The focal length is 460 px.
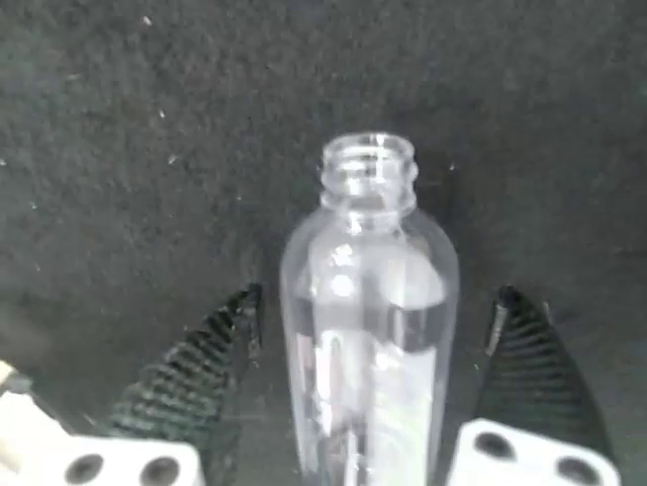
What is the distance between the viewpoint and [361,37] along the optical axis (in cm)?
9.8

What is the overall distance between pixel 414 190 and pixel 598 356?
7.4cm

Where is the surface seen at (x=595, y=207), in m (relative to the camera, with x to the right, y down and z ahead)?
(0.066, -0.007, 0.110)

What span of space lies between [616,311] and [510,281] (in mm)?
29

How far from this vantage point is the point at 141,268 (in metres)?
0.137

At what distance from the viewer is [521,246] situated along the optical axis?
0.386 ft

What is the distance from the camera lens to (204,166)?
118 mm

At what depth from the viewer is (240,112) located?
0.109 m

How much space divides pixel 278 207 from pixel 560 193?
6.9 centimetres

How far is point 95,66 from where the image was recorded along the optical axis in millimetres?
108

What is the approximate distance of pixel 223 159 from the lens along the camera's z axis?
0.116 meters

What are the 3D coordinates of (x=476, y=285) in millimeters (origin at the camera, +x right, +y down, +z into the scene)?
(43, 13, 125)

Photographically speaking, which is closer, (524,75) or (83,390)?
(524,75)

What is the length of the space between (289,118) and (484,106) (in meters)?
0.044

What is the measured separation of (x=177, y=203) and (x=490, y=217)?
8.2 centimetres

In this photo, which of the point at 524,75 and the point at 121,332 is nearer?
the point at 524,75

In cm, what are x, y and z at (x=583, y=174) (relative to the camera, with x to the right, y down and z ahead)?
(6.2, -1.5, 10.7)

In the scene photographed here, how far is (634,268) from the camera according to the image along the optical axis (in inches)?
4.58

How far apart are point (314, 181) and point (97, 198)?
61 millimetres

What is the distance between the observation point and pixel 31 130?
119 millimetres

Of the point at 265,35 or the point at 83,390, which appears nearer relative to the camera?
the point at 265,35
